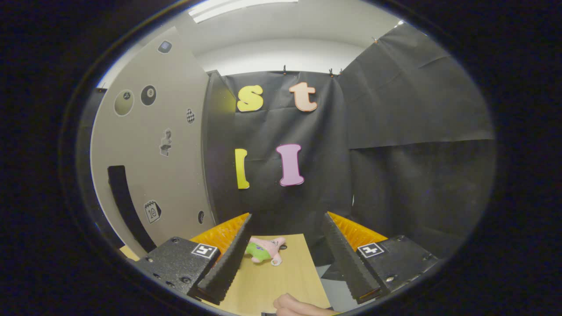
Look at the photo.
range to the plush toy at column 265, row 250 (m):
0.544
farther target (pixel column 257, row 186, pixel column 221, row 97):
pixel column 257, row 186
farther from camera (pixel column 281, row 124 vs pixel column 275, row 55):
pixel column 275, row 55
pixel column 362, row 173 distance from lens (m):
0.790
Euclidean distance the plush toy at column 265, row 250 to pixel column 275, row 55 (m):
1.961
pixel column 295, row 135 observed depth (m):
0.932
camera-to-pixel column 276, row 211 distance (m):
0.958
true distance pixel column 362, row 173 to pixel column 257, row 186 (m):
0.709
